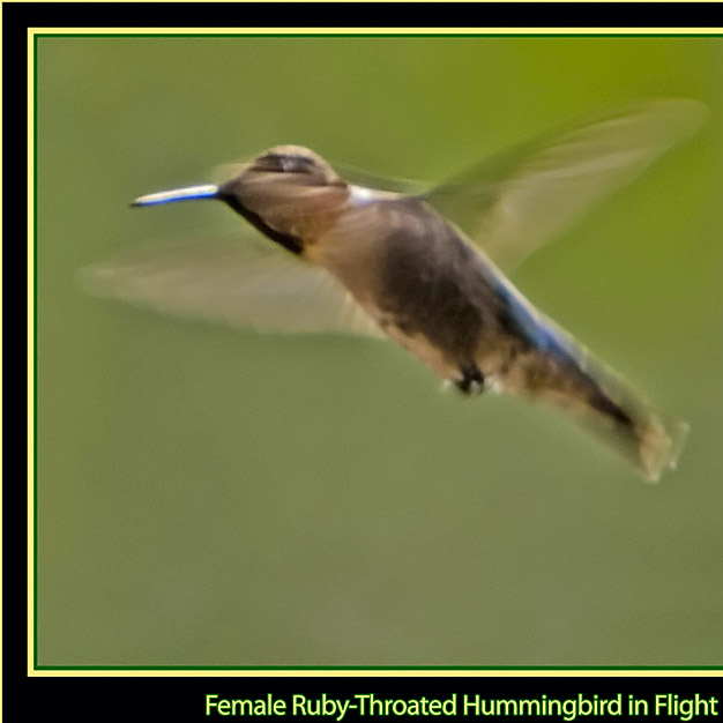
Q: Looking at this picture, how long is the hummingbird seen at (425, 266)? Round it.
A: 9 centimeters
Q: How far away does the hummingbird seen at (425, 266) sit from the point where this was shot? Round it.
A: 23 centimeters
